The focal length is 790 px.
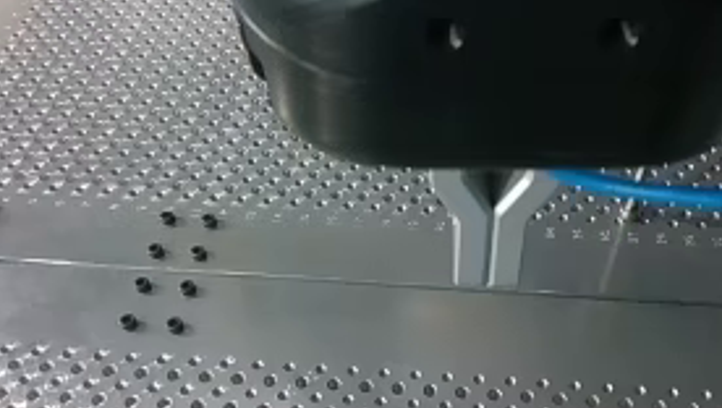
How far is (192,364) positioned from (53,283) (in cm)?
12.1

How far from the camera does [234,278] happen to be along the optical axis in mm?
553

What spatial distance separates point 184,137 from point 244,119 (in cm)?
5.0

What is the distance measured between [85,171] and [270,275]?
182mm

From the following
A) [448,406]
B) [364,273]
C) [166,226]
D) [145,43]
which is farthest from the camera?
[145,43]

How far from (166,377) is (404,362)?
0.15 m

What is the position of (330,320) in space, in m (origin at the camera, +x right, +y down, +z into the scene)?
(-0.020, 0.077, 0.526)

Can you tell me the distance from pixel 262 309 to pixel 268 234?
6.6 cm

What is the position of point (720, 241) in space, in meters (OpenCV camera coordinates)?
(0.259, 0.027, 0.554)

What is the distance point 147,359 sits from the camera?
1.684ft

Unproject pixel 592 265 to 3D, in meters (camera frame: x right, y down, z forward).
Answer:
(0.162, 0.043, 0.545)

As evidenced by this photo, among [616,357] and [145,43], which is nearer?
[616,357]

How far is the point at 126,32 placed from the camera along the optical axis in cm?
74.6

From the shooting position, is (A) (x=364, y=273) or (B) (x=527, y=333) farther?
(A) (x=364, y=273)

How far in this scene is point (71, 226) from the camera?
0.59 m

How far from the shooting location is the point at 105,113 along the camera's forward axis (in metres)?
0.67

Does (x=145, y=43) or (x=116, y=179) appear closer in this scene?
(x=116, y=179)

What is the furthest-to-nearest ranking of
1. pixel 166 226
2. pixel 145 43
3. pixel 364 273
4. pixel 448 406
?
1. pixel 145 43
2. pixel 166 226
3. pixel 364 273
4. pixel 448 406

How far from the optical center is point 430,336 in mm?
514

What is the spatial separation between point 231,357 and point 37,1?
452mm

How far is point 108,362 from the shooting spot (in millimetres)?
513

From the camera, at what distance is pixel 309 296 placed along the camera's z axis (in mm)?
540

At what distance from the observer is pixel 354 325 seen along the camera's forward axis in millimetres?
522
